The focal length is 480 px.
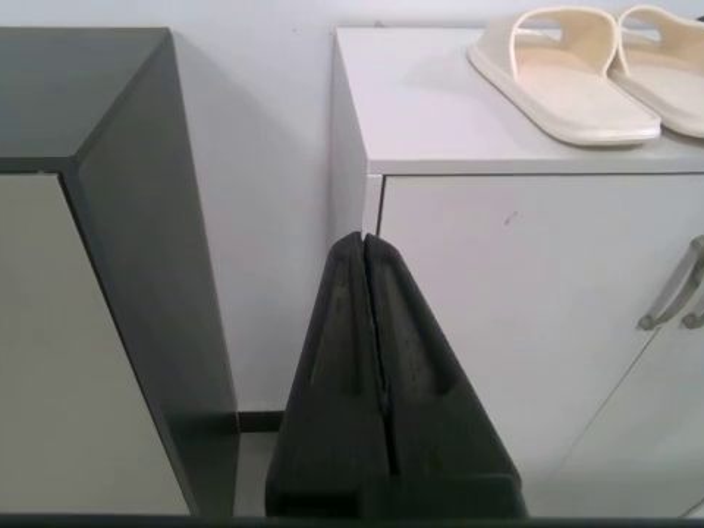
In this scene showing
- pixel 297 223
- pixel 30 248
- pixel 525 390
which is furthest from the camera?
pixel 297 223

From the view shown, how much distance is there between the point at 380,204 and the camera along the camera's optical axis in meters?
0.234

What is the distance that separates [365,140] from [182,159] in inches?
9.61

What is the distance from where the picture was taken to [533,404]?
0.368 meters

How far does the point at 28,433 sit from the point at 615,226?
0.409 m

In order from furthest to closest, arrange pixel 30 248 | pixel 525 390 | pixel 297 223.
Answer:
1. pixel 297 223
2. pixel 525 390
3. pixel 30 248

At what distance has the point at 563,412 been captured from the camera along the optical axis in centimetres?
38.3

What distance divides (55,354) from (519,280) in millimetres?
282

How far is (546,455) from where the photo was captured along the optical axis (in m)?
0.427

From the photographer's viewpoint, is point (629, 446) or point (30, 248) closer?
point (30, 248)

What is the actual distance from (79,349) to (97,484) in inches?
7.07

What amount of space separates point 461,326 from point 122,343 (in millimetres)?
208

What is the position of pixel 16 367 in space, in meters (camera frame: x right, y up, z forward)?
(-0.212, -0.065, 0.288)

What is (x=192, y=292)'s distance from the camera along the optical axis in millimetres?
449

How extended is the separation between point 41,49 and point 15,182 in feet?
0.566

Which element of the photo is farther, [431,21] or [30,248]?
[431,21]

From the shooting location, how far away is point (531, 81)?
0.266 metres

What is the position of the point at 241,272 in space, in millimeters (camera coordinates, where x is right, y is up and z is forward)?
(-131, -10, 558)

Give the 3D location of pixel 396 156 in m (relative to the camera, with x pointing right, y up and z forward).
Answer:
(0.020, 0.049, 0.221)

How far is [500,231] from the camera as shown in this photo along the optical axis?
0.828 feet

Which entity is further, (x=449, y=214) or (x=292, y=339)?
(x=292, y=339)

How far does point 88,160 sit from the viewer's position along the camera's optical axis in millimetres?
227

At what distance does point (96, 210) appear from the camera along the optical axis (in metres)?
0.234
